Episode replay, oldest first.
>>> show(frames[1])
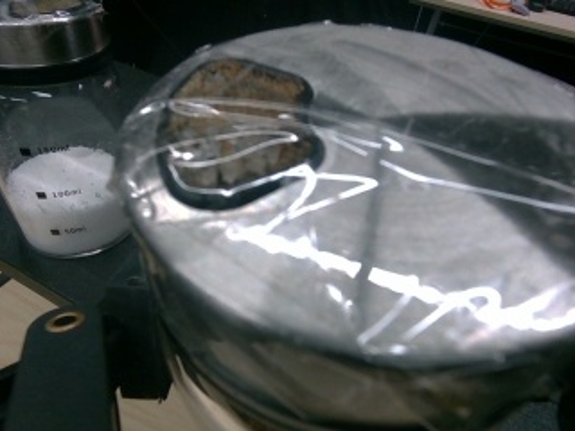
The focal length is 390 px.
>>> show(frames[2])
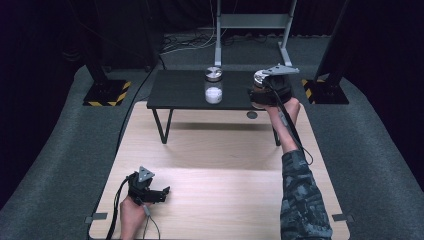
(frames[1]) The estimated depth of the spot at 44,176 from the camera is 7 in.
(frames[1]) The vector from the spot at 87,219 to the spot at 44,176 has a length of 1 in.
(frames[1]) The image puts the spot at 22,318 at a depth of 14 in.
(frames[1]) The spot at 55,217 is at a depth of 8 in.
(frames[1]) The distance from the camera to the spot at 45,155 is 7 in.
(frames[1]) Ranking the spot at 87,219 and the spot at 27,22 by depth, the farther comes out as the spot at 87,219.
